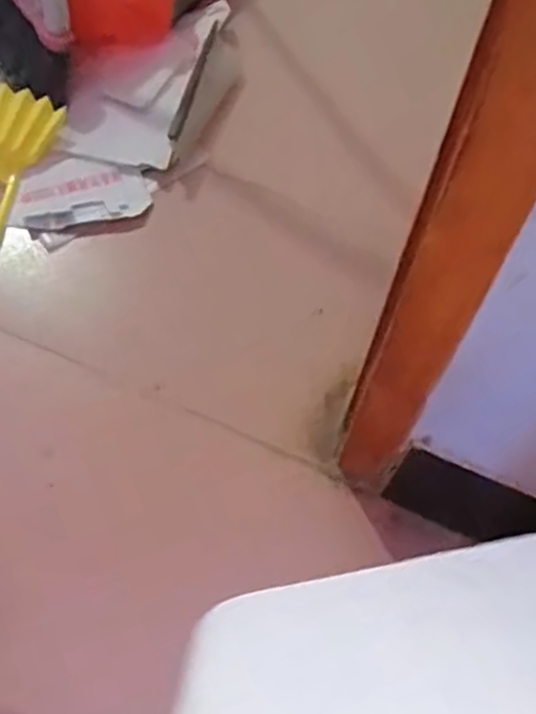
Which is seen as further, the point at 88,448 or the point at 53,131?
the point at 53,131

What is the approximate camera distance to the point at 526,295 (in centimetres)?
47.0

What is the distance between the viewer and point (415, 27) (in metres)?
1.167

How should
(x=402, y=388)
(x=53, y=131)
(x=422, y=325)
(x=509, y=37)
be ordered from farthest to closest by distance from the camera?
(x=53, y=131)
(x=402, y=388)
(x=422, y=325)
(x=509, y=37)

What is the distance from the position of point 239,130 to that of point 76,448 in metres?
0.673

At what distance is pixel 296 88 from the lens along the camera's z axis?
1.152 metres

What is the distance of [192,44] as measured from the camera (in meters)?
0.866

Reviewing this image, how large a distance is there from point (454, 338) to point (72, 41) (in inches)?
24.26

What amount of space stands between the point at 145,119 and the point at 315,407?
392mm

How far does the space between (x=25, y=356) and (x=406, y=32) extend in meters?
0.808

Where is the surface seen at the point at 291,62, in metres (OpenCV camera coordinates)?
(0.036, -0.442, 1.115)

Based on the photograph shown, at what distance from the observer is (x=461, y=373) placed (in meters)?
0.527

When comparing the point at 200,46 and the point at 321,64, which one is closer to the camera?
the point at 200,46

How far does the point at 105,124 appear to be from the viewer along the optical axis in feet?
2.750

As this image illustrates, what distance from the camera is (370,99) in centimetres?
120.1

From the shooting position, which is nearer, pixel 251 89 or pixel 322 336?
pixel 322 336

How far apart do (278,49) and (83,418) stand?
681mm

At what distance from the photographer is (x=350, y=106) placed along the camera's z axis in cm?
120.0

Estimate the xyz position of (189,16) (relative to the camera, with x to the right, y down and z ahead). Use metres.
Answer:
(-0.095, -0.413, 0.899)

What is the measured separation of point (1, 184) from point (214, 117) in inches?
9.94

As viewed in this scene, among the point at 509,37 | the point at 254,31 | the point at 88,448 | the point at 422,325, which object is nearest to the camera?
the point at 509,37

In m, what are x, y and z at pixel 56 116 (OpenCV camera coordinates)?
(-0.234, -0.266, 0.818)

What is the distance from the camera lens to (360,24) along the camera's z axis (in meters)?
1.127
